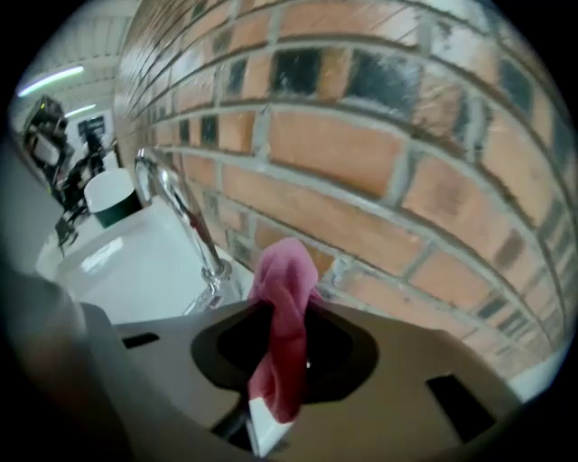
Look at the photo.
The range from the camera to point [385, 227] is 101 mm.
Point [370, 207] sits 100 mm from the camera.
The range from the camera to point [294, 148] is 107 mm.
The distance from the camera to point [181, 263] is 274 mm.
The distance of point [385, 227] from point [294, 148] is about 103 mm.
